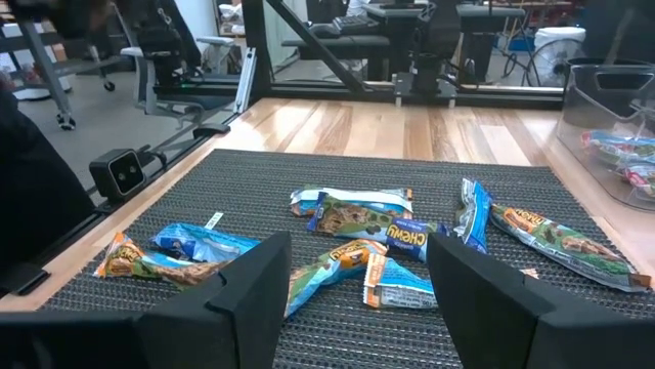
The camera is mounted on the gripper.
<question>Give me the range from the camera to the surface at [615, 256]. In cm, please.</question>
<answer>27.1 centimeters.</answer>
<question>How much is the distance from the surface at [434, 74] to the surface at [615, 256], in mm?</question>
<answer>494 millimeters.</answer>
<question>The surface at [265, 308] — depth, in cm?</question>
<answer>7.7 centimeters.</answer>
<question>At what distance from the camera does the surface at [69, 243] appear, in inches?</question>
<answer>13.0 inches.</answer>
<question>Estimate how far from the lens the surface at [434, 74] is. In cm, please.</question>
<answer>67.4 centimeters.</answer>
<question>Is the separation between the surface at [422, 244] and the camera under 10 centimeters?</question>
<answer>No.</answer>
